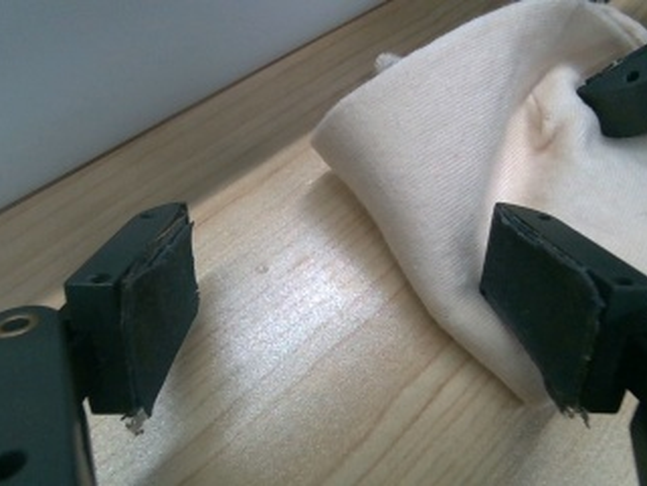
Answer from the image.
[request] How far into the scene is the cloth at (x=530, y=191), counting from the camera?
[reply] Roughly 0.116 m from the viewpoint.
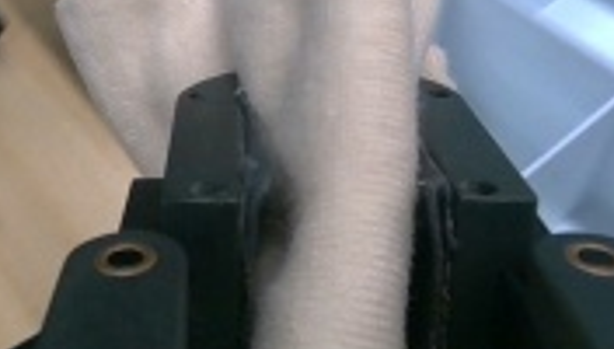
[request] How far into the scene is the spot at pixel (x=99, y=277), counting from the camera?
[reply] Roughly 0.066 m from the viewpoint.
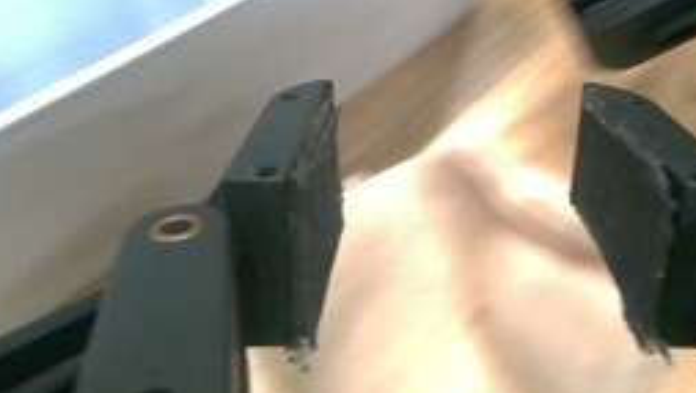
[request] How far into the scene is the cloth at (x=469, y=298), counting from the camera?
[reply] Roughly 0.159 m from the viewpoint.
